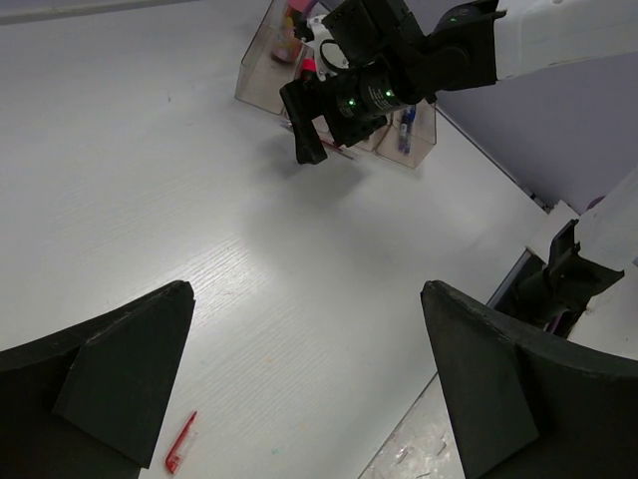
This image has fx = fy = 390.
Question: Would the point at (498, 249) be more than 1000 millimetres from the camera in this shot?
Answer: no

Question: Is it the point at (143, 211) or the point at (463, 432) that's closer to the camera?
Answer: the point at (463, 432)

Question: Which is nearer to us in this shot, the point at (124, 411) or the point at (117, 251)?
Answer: the point at (124, 411)

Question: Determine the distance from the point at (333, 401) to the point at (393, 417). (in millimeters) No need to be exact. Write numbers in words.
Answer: seventy-one millimetres

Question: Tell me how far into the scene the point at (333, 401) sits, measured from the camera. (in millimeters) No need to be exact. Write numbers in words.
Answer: four hundred five millimetres

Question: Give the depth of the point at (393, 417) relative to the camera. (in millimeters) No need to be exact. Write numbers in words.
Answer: four hundred twenty millimetres

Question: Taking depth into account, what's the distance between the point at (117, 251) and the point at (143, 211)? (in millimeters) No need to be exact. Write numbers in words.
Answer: fifty-eight millimetres

